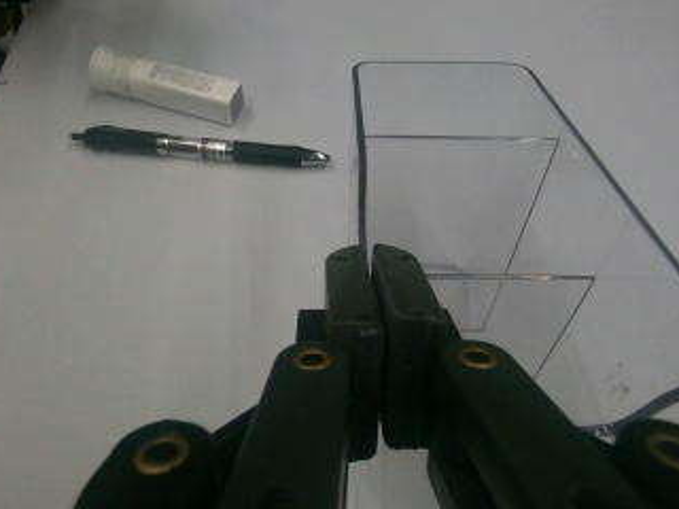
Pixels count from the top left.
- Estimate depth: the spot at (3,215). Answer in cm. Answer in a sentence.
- Seen from the camera, the spot at (3,215) lies at a depth of 23.4 centimeters.
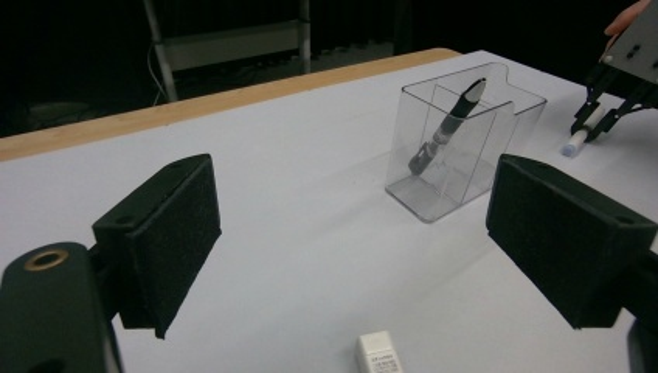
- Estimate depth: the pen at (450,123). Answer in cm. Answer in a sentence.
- Seen from the camera, the pen at (450,123) lies at a depth of 23.3 centimeters.
